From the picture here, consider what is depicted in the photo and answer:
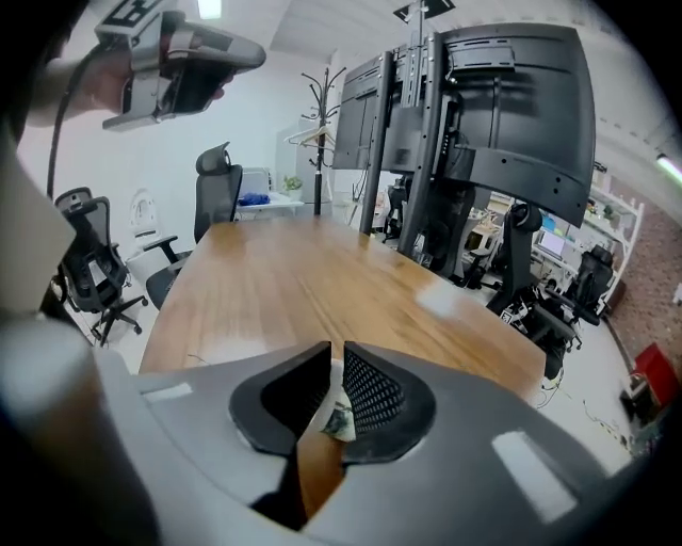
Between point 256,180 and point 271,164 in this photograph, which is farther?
point 271,164

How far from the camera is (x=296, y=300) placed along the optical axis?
25.3 centimetres

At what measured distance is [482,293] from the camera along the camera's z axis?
5.131 ft

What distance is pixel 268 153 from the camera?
1.610m

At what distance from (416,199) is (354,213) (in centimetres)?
174.1

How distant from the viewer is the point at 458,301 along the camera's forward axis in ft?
0.938

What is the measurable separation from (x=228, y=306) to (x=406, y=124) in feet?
2.435

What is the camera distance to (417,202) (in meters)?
0.417

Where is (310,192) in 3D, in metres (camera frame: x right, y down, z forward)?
(-0.299, -0.758, 1.509)

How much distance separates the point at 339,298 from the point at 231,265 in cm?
25.8

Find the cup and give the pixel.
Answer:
[336, 412]

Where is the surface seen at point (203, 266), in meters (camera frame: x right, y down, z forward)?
(-0.318, -0.005, 0.305)

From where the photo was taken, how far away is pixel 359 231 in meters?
0.639

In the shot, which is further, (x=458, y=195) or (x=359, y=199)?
(x=359, y=199)

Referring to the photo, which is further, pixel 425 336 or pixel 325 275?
pixel 325 275

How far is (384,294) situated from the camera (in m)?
0.288

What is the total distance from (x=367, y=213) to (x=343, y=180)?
1734mm

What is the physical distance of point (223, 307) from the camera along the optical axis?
8.40 inches
